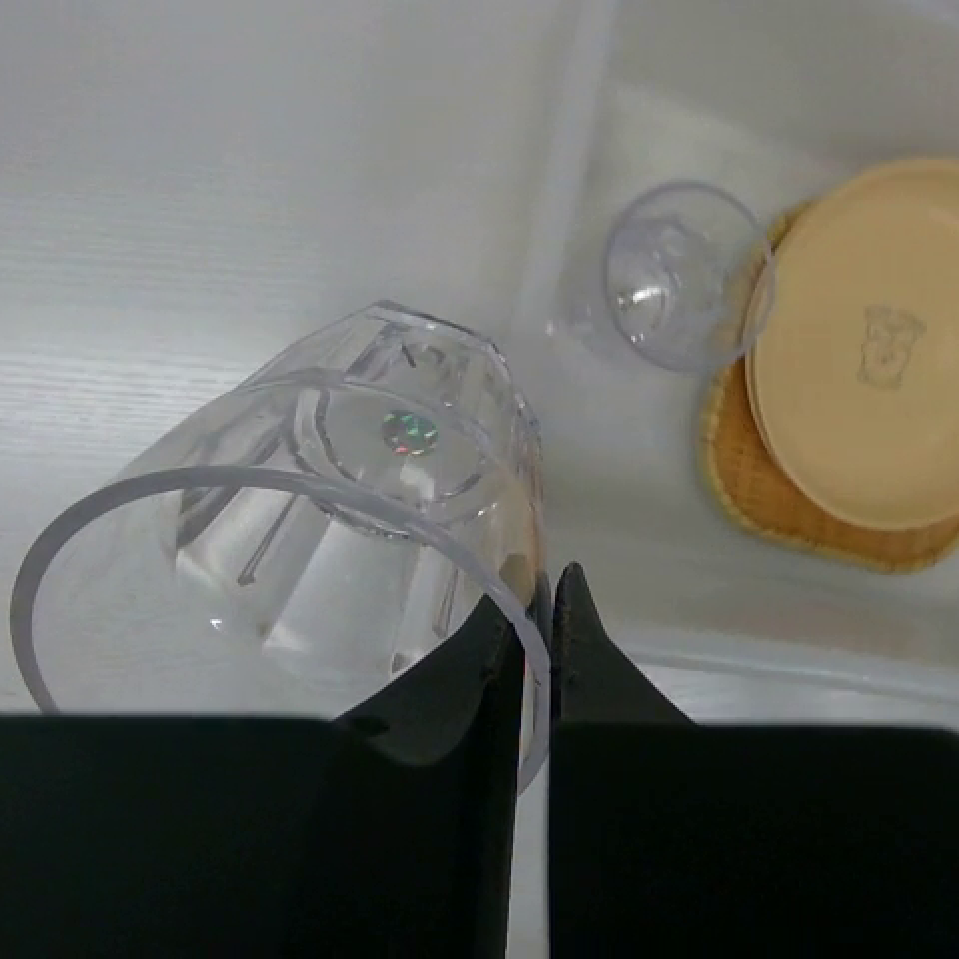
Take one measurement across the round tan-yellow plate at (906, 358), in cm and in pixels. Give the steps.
Physical size ≈ 20.2 cm
Opposite edges: (864, 527), (954, 160)
Apparent size = sqrt((954 - 864)^2 + (527 - 160)^2) = 378 px
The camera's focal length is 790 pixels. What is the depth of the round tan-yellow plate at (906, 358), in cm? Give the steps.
Depth = focal length * physical size / apparent size = 790 * 20.2 / 378 = 42.2 cm
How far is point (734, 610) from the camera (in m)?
0.420
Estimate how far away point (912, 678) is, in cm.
37.4
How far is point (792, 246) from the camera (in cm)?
41.2
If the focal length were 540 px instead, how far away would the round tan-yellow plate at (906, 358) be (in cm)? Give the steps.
Depth = focal length * physical size / apparent size = 540 * 20.2 / 378 = 28.9 cm
